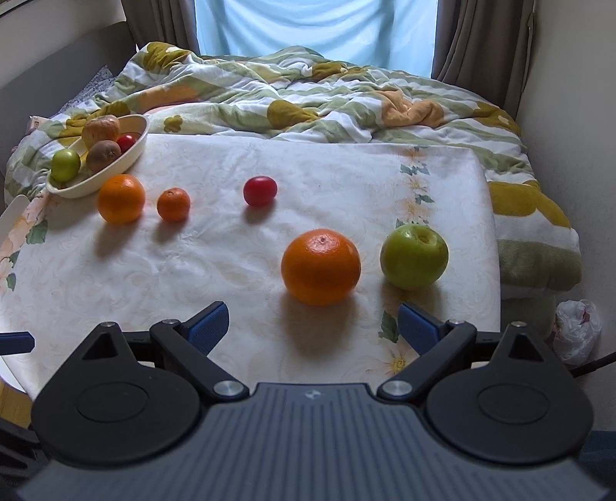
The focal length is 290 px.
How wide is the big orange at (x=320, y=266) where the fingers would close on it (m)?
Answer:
0.057 metres
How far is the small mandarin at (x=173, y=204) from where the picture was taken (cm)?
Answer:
25.4 centimetres
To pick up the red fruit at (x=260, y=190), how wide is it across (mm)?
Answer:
33 millimetres
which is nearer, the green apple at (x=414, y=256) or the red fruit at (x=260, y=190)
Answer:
the green apple
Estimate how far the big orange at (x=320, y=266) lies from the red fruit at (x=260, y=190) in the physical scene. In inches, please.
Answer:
4.5 inches
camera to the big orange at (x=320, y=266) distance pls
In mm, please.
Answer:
189 millimetres
